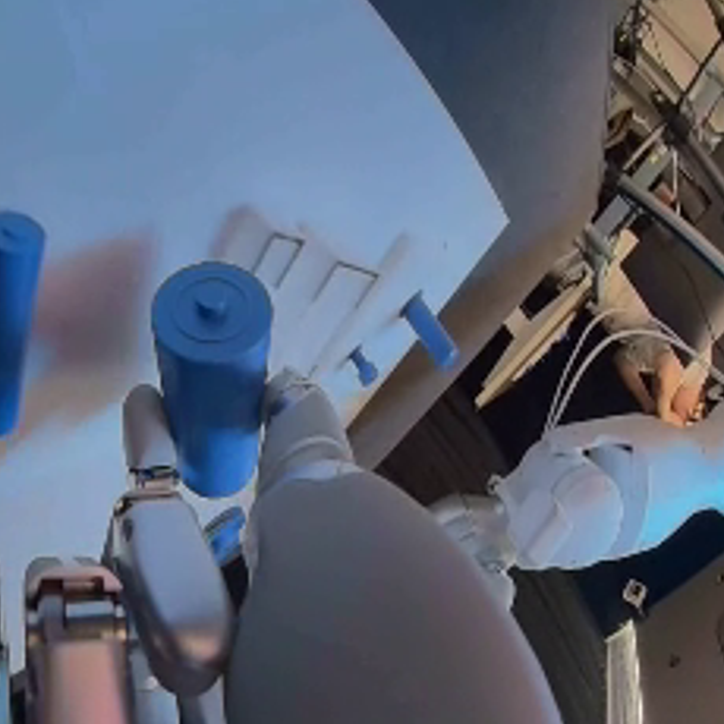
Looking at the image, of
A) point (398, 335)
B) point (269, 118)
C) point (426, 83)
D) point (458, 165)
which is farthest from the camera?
point (398, 335)

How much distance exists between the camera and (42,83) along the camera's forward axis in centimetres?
6.6

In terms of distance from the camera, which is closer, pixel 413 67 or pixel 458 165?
pixel 413 67

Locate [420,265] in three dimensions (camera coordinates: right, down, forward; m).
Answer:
(0.038, -0.050, 0.282)

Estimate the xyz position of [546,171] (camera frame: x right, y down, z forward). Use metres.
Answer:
(0.160, -0.135, 0.356)

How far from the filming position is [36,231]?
2.91 inches

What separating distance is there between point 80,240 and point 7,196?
0.02m

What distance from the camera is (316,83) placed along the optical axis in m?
0.13

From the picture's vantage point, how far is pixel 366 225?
202mm

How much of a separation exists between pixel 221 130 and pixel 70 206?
1.74 inches

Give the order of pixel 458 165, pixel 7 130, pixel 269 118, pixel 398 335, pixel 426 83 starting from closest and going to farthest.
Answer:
pixel 7 130 < pixel 269 118 < pixel 426 83 < pixel 458 165 < pixel 398 335

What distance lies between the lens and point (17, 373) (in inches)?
3.22

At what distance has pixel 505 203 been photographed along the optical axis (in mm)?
331

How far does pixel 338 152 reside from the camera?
0.15 m

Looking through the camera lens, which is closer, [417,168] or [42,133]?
[42,133]

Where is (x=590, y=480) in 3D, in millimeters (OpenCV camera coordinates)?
(208, 71, 357)

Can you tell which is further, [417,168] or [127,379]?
[417,168]

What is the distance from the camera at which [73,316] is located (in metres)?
0.10

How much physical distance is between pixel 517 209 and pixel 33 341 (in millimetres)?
366

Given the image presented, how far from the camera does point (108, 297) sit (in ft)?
0.37

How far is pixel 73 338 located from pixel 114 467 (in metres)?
0.08

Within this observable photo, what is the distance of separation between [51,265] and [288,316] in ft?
0.30

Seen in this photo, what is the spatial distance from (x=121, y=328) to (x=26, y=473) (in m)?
0.06
